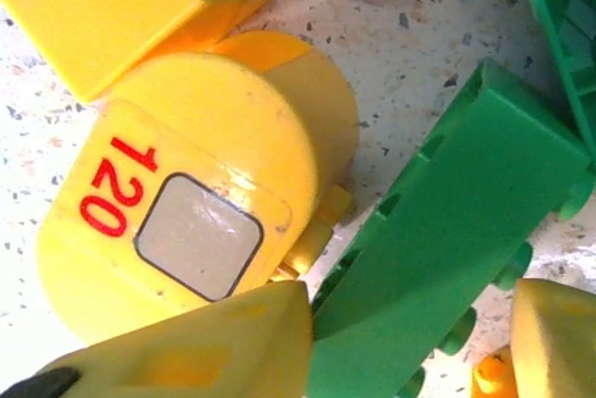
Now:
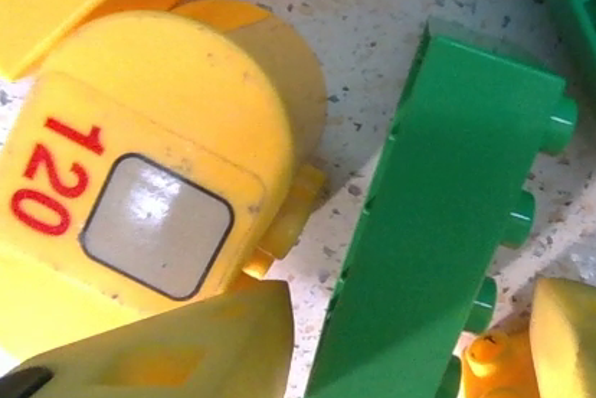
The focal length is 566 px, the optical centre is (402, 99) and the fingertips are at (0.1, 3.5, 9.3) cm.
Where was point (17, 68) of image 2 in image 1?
[91, 93]
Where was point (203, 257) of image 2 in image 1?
[236, 267]
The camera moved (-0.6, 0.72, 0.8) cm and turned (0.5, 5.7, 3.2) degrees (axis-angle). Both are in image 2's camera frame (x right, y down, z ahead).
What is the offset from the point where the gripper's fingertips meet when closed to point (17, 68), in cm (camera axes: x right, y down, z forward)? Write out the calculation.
In image 1: (91, 93)
Lens distortion: small
Corrected for the turn = (91, 93) rotated by (-0.5, -5.7, -3.2) degrees = (13, 118)
Disparity in y = 118 - 68 = 50 px
Pixels from centre = 118 - 99 = 19 px
Depth = (focal length * move down - pixels from centre * move ahead) / disparity = (566 * 0.72 - 19 * 0.8) / 50 = (407.52 - 15.2) / 50 = 392.32 / 50 = 7.8 cm
Right of the camera = (x - centre x) * depth / focal length = (17 - 402) * 7.8 / 566 = -5.3 cm
Down from the camera = (y - centre y) * depth / focal length = (68 - 99) * 7.8 / 566 = -0.4 cm
Offset = (right, down, depth) - fingertips = (-5.3, -0.4, 7.8) - (0.1, 3.5, 9.3) = (-5.4, -3.9, -1.5) cm
Would the fingertips close on that exact spot? no
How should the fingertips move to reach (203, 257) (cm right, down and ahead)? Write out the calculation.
In image 1: (236, 267)
Lens distortion: small
Corrected for the turn = (236, 267) rotated by (-0.5, -5.7, -3.2) degrees = (183, 289)
Disparity in y = 289 - 257 = 32 px
Pixels from centre = 289 - 99 = 190 px
Depth = (focal length * move down - pixels from centre * move ahead) / disparity = (566 * 0.72 - 190 * 0.8) / 32 = (407.52 - 152) / 32 = 255.52 / 32 = 8.0 cm
Right of the camera = (x - centre x) * depth / focal length = (203 - 402) * 8.0 / 566 = -2.8 cm
Down from the camera = (y - centre y) * depth / focal length = (257 - 99) * 8.0 / 566 = 2.2 cm
Offset = (right, down, depth) - fingertips = (-2.8, 2.2, 8.0) - (0.1, 3.5, 9.3) = (-2.9, -1.3, -1.3) cm
Would the fingertips close on that exact spot? maybe
